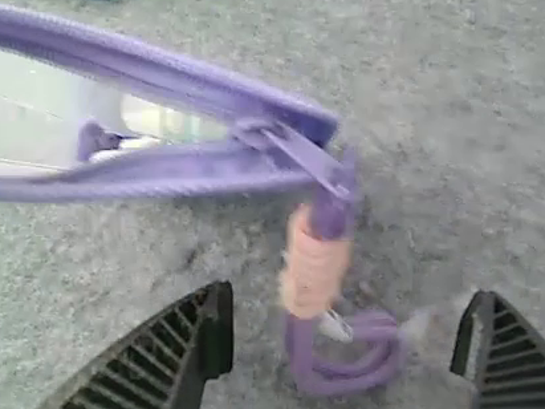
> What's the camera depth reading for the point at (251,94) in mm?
Roughly 129 millimetres
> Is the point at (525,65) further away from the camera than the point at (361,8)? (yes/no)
No
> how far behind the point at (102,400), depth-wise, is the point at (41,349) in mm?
Roughly 197 millimetres
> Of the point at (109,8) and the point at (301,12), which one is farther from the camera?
The point at (109,8)
